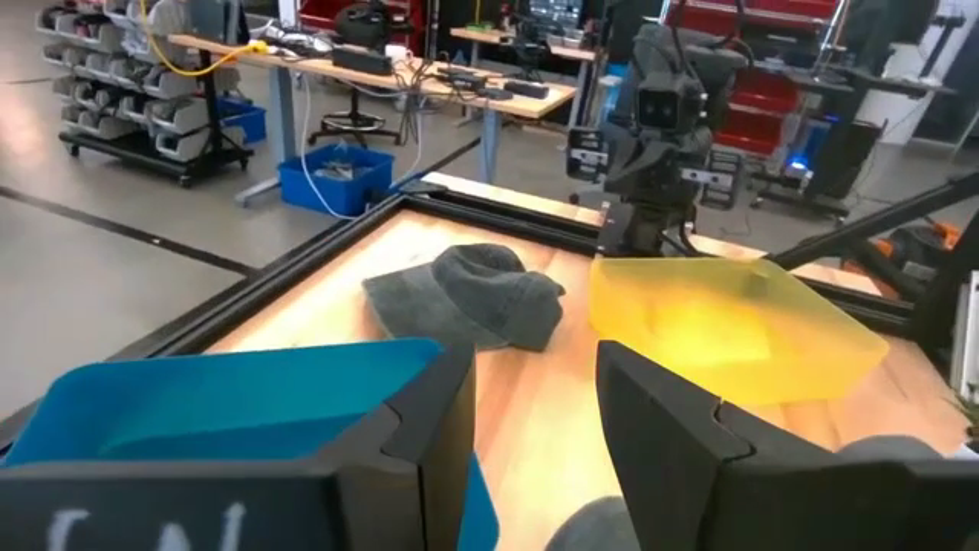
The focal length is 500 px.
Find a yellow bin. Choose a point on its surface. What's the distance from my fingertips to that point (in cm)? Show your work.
Where the fingertips would meet: pixel (539, 367), depth ≈ 11.0 cm
Yellow bin: pixel (722, 319), depth ≈ 62.4 cm
Forward = object depth − fingertip depth = 62.4 − 11.0 = 51.4 cm
Right of the fingertips ≈ 27.9 cm
Down from the fingertips ≈ 2.9 cm
Straight-line distance = √(forward² + right² + down²) = √(51.4² + 27.9² + 2.9²) = 58.6 cm
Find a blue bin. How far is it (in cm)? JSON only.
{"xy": [247, 406], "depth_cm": 36.4}
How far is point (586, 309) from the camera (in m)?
0.596
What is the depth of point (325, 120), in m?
3.923
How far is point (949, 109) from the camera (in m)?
3.878
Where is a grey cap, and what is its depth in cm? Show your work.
Position in the image: (464, 299)
Edge pixels: (365, 290), (556, 300)
Size in the image = √((556 − 365)² + (300 − 290)²) = 191 px
True size ≈ 19.4 cm
Depth = focal length × true size ÷ size in the image = 500 × 19.4 ÷ 191 = 50.8 cm
